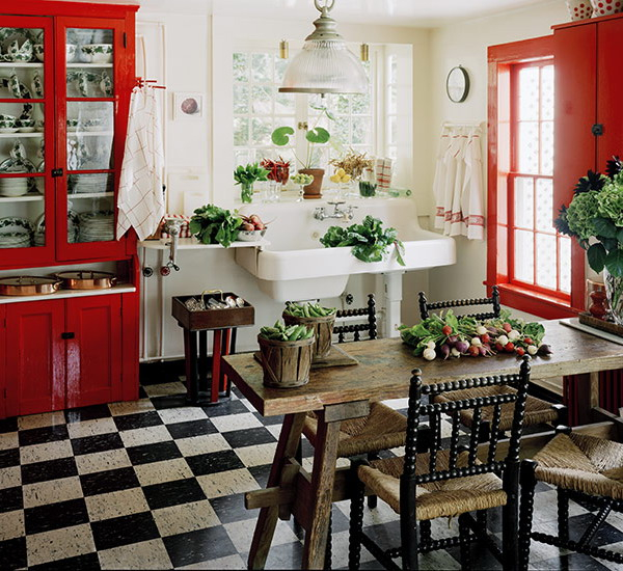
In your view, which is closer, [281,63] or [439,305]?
[439,305]

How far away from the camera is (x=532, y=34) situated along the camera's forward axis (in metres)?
5.73

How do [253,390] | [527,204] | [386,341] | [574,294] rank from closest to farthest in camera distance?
[253,390] < [386,341] < [574,294] < [527,204]

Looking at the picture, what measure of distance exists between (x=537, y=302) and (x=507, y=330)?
2.03 metres

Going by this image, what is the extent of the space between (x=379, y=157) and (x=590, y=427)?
399cm

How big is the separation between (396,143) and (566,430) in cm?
410

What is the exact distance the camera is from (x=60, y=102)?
529cm

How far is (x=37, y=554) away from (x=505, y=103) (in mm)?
4383

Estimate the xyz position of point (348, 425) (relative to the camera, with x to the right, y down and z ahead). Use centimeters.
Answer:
(17, 63, 381)

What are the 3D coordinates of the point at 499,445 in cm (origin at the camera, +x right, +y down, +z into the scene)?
(82, 69, 363)

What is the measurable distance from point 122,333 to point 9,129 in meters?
1.48

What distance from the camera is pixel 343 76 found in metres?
3.38

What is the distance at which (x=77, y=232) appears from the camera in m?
5.49

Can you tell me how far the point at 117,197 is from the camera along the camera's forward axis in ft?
18.0

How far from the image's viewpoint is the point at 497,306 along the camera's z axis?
4.52 m

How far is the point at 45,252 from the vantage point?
5.39 m

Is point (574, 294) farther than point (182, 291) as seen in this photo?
No

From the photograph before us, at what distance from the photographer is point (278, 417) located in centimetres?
534

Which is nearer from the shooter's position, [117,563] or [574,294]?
[117,563]

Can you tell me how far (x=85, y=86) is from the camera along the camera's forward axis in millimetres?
5383

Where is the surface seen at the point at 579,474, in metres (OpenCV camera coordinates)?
(1.04, 0.73, 3.24)

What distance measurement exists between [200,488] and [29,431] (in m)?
1.41

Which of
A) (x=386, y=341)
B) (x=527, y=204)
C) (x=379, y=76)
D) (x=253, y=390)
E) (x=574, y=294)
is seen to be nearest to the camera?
(x=253, y=390)
